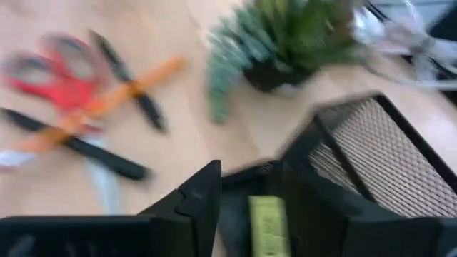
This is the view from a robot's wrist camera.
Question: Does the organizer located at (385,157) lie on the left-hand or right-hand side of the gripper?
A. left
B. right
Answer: B

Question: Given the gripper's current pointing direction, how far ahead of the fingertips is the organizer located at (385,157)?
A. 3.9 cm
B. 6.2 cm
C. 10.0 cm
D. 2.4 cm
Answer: D

